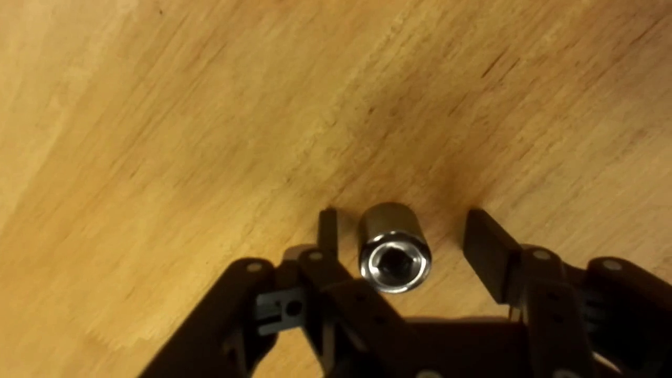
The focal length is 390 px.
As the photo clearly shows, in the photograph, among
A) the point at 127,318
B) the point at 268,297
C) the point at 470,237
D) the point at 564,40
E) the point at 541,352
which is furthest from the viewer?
the point at 127,318

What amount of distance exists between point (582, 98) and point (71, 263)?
23.0 centimetres

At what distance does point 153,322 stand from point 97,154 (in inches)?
3.38

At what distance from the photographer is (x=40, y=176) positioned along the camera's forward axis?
166 millimetres

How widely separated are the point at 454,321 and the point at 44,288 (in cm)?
19.3

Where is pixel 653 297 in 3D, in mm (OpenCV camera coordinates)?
(83, 28, 102)

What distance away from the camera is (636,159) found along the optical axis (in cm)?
15.2

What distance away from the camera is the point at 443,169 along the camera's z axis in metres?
0.157

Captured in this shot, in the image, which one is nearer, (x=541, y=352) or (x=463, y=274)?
(x=541, y=352)

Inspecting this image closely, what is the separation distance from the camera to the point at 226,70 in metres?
0.147

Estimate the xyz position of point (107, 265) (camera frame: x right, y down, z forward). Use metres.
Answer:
(-0.107, 0.035, 0.180)

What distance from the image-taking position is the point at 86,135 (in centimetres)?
15.8

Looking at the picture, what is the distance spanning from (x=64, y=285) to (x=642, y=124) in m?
0.260

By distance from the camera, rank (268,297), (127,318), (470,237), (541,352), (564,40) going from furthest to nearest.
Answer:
(127,318) > (470,237) > (564,40) > (268,297) > (541,352)

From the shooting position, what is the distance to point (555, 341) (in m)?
0.077

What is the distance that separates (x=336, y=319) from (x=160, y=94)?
11.4cm

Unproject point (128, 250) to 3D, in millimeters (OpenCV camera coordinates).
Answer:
(-96, 27, 176)

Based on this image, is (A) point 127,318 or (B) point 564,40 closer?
(B) point 564,40

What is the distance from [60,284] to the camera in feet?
0.605

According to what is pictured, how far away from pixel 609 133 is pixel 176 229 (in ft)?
0.598

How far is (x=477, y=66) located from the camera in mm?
143

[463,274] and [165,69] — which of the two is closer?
[165,69]

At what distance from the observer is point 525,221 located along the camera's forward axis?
0.163 m
